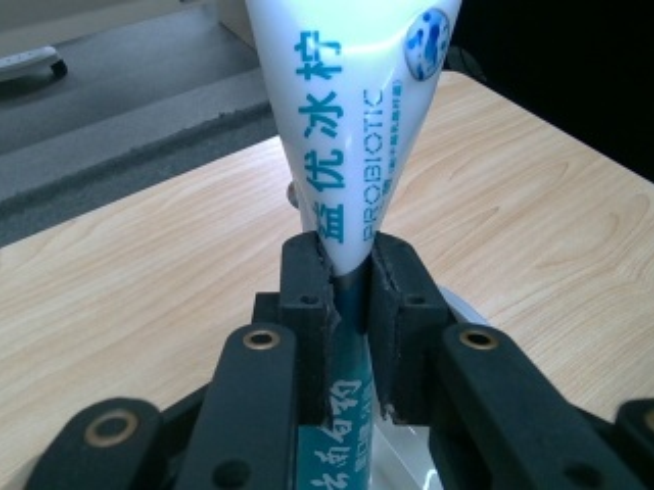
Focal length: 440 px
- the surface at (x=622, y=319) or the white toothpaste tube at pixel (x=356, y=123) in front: The white toothpaste tube at pixel (x=356, y=123).
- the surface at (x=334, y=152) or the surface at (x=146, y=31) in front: The surface at (x=334, y=152).
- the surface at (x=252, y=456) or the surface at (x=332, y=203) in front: The surface at (x=252, y=456).
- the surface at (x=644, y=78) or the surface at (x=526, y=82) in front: The surface at (x=644, y=78).
